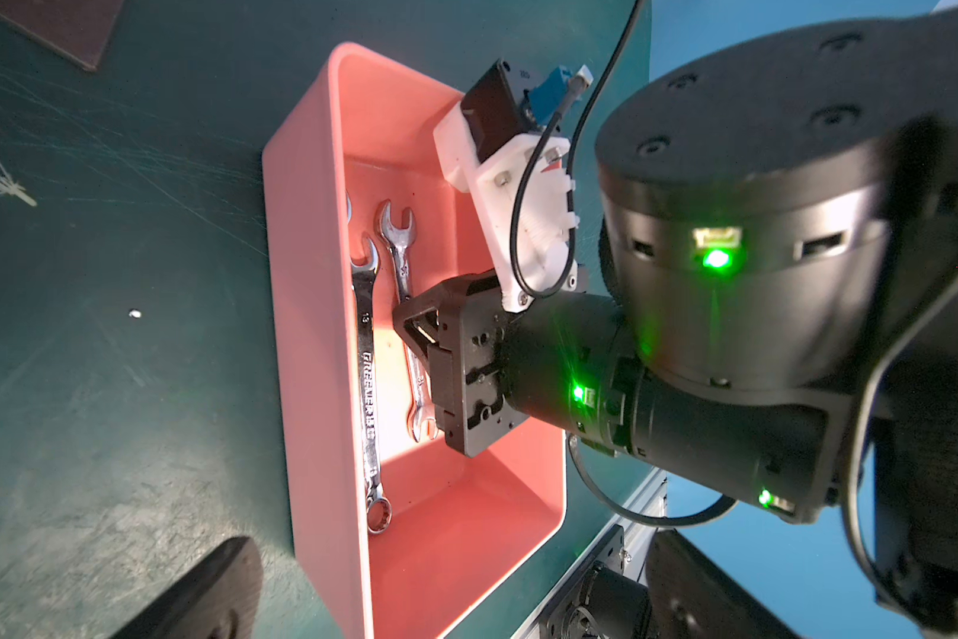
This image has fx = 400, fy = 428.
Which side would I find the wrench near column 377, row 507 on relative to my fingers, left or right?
left
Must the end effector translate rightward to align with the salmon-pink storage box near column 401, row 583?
no
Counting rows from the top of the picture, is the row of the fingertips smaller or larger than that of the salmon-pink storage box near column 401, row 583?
smaller
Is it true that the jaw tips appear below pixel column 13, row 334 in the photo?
yes
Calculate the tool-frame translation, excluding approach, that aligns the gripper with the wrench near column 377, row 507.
left: 5.0 centimeters, down: 13.3 centimeters
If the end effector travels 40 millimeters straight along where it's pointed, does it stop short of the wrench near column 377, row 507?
yes
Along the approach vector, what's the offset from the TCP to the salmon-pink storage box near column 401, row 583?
6.2 centimeters
